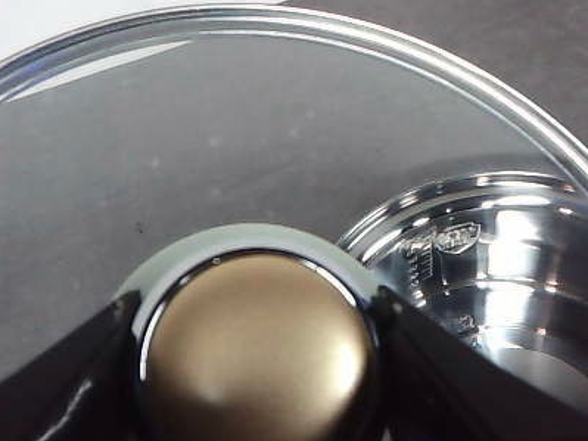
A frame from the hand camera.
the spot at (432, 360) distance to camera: 10.2 cm
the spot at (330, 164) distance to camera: 61.9 cm
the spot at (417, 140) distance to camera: 62.4 cm
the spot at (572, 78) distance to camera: 65.2 cm
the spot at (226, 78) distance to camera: 74.2 cm
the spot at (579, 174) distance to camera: 17.9 cm
